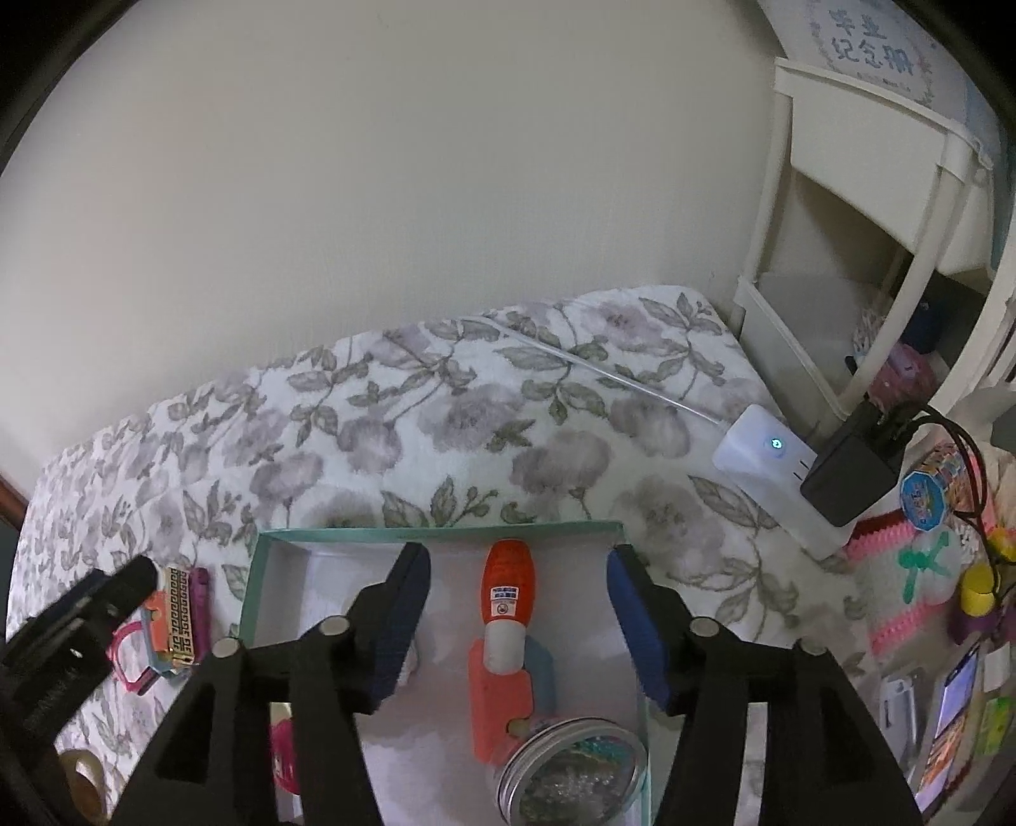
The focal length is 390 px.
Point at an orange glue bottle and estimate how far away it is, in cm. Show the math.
Position in the image: (509, 572)
Opposite edges: (480, 606), (532, 608)
Span in the image = sqrt((532 - 480)**2 + (608 - 606)**2) = 52 px
Actual span ~ 2.5 cm
Distance = focal length * actual span / span in the image = 390 * 2.5 / 52 = 18.8 cm
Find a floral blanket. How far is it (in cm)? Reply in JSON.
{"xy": [435, 422], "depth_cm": 29.0}
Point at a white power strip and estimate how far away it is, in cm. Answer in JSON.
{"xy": [760, 451], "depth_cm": 21.9}
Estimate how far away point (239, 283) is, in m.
0.30
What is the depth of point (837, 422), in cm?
25.8
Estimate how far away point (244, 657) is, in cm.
6.0
